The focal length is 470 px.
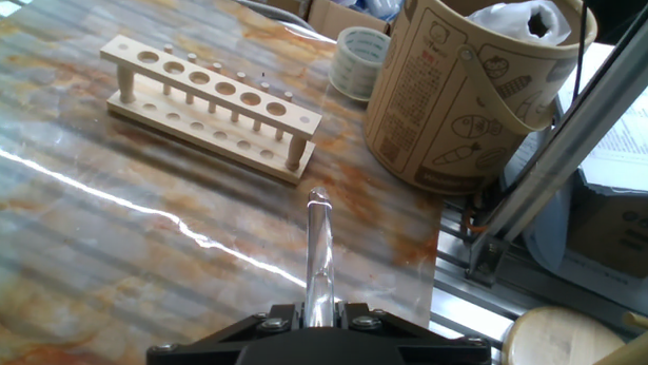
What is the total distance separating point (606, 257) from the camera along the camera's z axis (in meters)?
0.575

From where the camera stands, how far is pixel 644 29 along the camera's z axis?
338 millimetres

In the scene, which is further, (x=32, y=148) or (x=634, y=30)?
(x=32, y=148)

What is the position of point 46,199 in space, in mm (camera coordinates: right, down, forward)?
(-263, 16, 458)

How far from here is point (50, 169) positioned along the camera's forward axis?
0.481 meters

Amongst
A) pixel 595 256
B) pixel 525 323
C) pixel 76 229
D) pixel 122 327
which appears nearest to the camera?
pixel 122 327

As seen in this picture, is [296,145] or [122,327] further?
[296,145]

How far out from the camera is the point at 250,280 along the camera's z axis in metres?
0.455

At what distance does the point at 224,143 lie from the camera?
0.546 metres

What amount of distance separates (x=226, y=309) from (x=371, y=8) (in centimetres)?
165.3

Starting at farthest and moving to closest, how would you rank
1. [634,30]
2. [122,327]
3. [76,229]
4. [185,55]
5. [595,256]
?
[185,55], [595,256], [76,229], [122,327], [634,30]

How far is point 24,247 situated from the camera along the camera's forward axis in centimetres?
42.3

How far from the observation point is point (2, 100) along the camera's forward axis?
1.718ft

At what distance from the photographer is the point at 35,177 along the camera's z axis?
18.54 inches

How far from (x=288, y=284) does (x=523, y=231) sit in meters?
0.279

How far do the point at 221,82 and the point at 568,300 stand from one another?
0.451m

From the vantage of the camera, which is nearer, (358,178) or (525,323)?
(525,323)

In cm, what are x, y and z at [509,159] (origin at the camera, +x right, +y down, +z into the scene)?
(22.7, -2.8, 58.1)

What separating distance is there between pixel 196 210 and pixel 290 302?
0.136 m

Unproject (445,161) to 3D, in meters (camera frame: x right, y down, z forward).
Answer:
(0.140, -0.024, 0.550)

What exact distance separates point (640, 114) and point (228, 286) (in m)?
0.501

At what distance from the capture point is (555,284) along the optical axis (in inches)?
21.53

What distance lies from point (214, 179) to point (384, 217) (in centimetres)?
19.6
